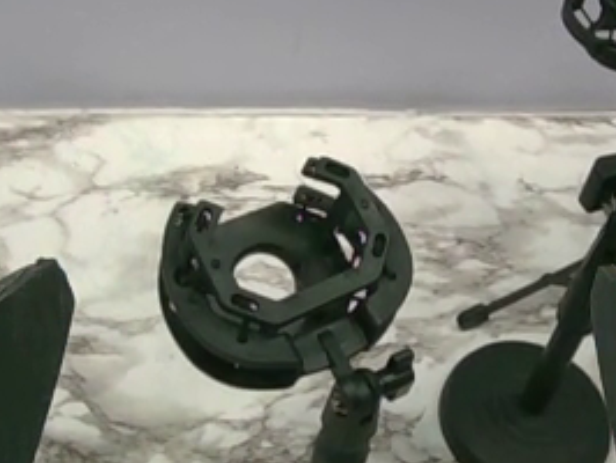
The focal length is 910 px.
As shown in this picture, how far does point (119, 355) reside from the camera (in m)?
0.581

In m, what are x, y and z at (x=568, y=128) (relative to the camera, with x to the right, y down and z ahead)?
(0.231, -0.091, 0.784)

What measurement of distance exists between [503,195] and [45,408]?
605mm

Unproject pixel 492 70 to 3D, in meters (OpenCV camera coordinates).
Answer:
(0.159, -0.139, 0.765)

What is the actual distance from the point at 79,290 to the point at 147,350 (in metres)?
0.066

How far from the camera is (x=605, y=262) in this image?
0.452 metres

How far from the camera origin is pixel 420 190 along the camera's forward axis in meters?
0.710

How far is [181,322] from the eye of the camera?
36.1 centimetres

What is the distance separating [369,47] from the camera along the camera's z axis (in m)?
0.730

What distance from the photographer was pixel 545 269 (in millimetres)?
669

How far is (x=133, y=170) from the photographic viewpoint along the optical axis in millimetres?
689

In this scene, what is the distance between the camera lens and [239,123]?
0.740m

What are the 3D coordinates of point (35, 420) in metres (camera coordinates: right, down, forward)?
(-0.041, 0.028, 0.142)

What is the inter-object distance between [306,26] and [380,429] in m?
0.319

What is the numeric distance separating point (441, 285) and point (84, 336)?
0.245 m

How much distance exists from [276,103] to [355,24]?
98 millimetres

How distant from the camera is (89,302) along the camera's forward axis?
60.4cm

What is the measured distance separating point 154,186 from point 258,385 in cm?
33.7
